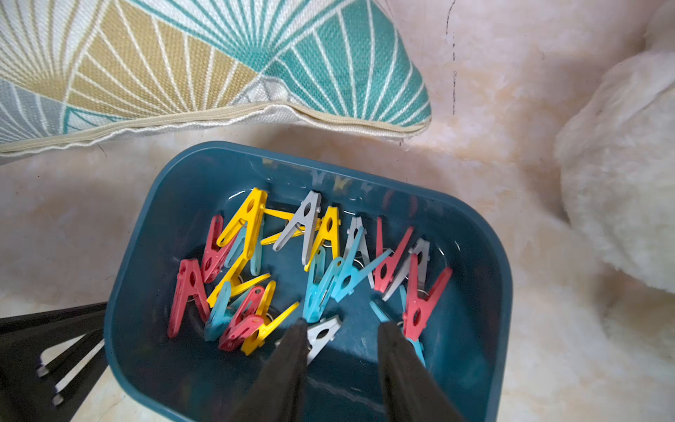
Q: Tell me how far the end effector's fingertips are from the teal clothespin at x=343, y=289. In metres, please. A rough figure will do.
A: 0.09
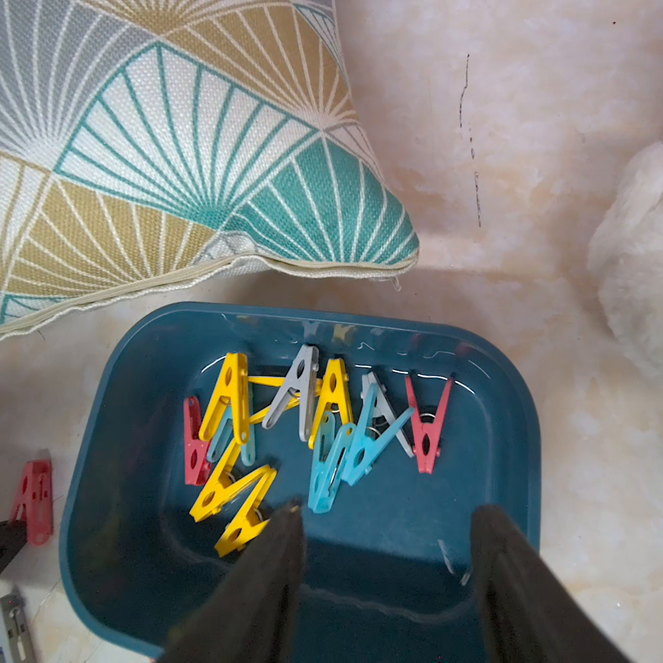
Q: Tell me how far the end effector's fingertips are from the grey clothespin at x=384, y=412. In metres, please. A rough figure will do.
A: 0.14
